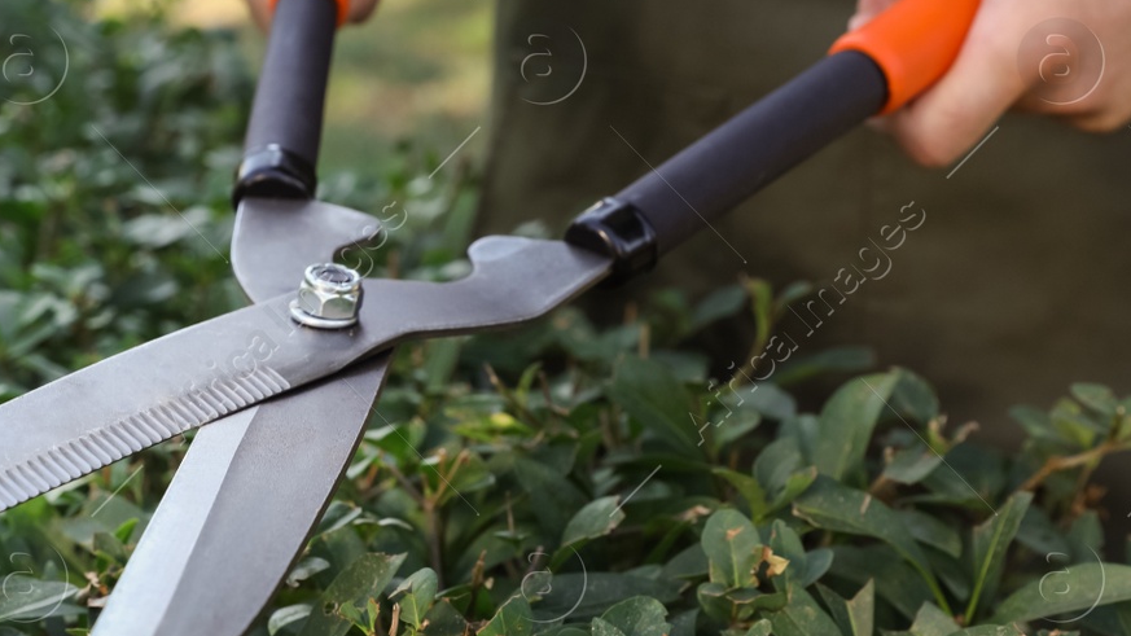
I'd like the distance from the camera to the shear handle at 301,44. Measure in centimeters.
81.9 cm.
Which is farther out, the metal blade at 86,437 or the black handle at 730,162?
The black handle.
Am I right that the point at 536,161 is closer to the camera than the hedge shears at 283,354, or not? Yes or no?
No.
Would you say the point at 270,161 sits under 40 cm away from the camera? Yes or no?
No.
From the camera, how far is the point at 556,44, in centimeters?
102.0 cm.
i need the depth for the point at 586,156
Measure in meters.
1.017 m.
